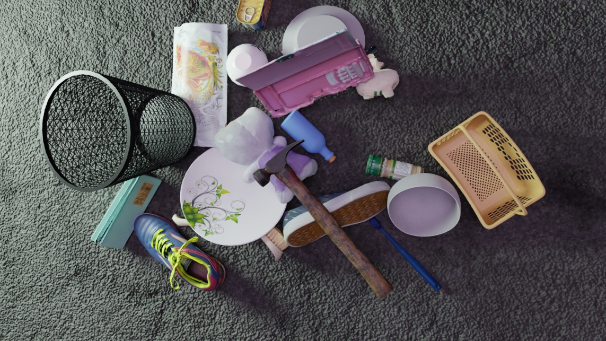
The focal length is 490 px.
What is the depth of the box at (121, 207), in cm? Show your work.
Endpoints: (147, 175), (104, 247)
True size ≈ 18.6 cm
Size in the image = √((147 - 104)² + (247 - 175)²) = 84 px
Distance from the camera = focal length · true size / size in the image = 490 · 18.6 / 84 = 108.5 cm
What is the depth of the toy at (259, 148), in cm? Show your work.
Endpoints: (220, 129), (291, 199)
True size ≈ 20.6 cm
Size in the image = √((291 - 220)² + (199 - 129)²) = 100 px
Distance from the camera = focal length · true size / size in the image = 490 · 20.6 / 100 = 100.9 cm
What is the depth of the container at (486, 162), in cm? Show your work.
Endpoints: (458, 125), (524, 215)
True size ≈ 20.2 cm
Size in the image = √((524 - 458)² + (215 - 125)²) = 112 px
Distance from the camera = focal length · true size / size in the image = 490 · 20.2 / 112 = 88.4 cm
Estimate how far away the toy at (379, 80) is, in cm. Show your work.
Endpoints: (380, 61), (365, 99)
True size ≈ 8.3 cm
Size in the image = √((380 - 365)² + (99 - 61)²) = 41 px
Distance from the camera = focal length · true size / size in the image = 490 · 8.3 / 41 = 99.2 cm
